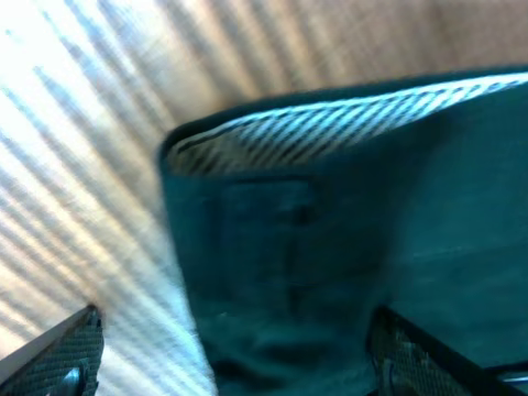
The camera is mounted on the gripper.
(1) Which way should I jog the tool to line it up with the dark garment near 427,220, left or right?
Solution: right
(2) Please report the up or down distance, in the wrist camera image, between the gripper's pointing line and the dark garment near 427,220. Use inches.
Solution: 1.2 inches up
